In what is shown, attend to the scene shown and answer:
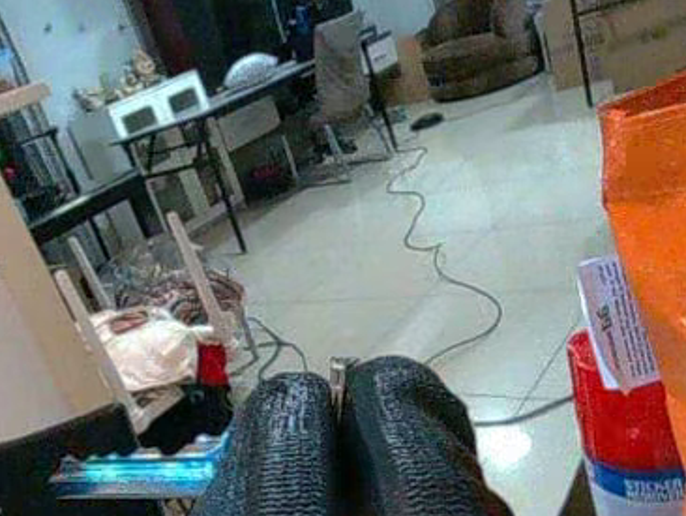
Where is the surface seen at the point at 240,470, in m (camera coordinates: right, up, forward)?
(-0.010, -0.020, 0.069)

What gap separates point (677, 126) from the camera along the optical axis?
217 millimetres

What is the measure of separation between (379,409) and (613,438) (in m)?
0.305

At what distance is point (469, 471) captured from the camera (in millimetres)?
71

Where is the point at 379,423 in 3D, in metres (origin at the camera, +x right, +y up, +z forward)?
(0.004, -0.017, 0.079)

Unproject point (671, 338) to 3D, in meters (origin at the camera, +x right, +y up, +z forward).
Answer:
(0.096, -0.024, 0.232)

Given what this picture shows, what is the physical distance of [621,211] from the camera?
0.250 meters

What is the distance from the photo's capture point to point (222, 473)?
7.1 cm

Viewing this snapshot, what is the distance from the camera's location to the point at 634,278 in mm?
246

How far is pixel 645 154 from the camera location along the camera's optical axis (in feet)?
0.761

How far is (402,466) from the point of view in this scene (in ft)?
0.228

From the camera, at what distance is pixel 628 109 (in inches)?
10.95

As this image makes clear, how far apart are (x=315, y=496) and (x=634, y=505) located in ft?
1.122

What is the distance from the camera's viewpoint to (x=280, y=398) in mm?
81
